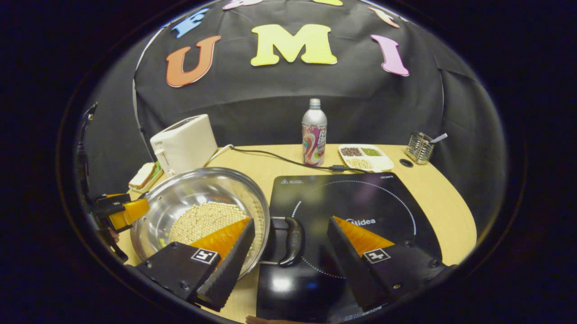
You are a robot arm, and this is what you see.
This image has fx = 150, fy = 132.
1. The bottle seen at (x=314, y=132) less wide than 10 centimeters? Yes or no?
Yes
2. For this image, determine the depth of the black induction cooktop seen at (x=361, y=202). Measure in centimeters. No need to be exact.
I'd estimate 22 centimeters.
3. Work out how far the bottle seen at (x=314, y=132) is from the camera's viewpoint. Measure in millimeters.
351 millimeters, roughly.
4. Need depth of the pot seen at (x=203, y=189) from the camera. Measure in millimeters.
Roughly 260 millimeters.
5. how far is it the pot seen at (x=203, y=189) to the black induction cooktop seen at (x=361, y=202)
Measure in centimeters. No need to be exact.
The distance is about 30 centimeters.
